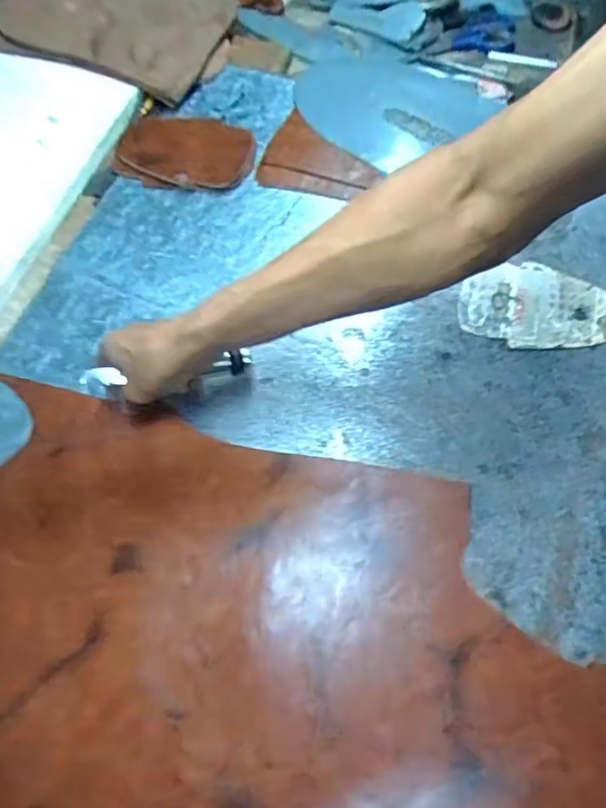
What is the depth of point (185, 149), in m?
0.645
